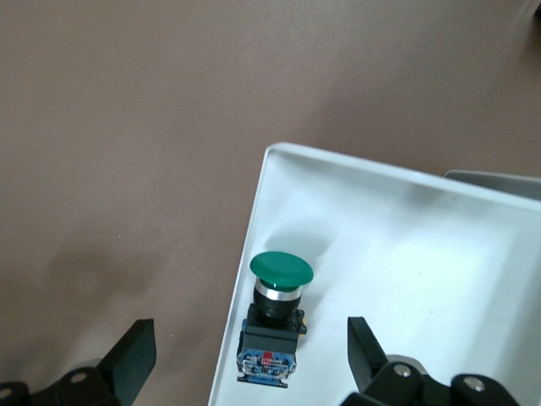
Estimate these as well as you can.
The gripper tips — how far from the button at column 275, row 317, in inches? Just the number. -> 0.9
